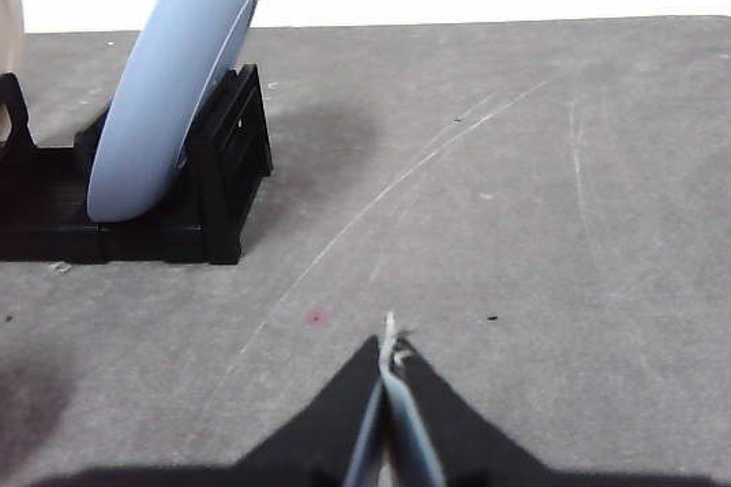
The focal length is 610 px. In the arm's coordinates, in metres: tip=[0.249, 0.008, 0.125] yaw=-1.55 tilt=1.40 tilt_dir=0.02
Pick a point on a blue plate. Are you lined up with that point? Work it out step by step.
Blue plate: pixel (180, 79)
Where the gripper would land if lowered vertically: below the image
Gap right in the image ≈ -0.094 m
Gap up in the image ≈ 0.176 m
Image right, in the arm's axes = (cos(yaw), sin(yaw)) = (cos(-1.55), sin(-1.55)) = (0.021, -1.000)
Image up, in the arm's axes = (-sin(yaw), cos(yaw)) = (1.000, 0.021)
Move = gap right * image right + gap up * image up = -0.094 * (0.021, -1.000) + 0.176 * (1.000, 0.021) = (0.174, 0.098) m
Goal = tip + move = (0.249, 0.008) + (0.174, 0.098) = (0.423, 0.106) m
Distance to move = sqrt(0.174^2 + 0.098^2) = 0.200 m
Lined up (within 0.02 m)? 0.200 >= 0.02, so no
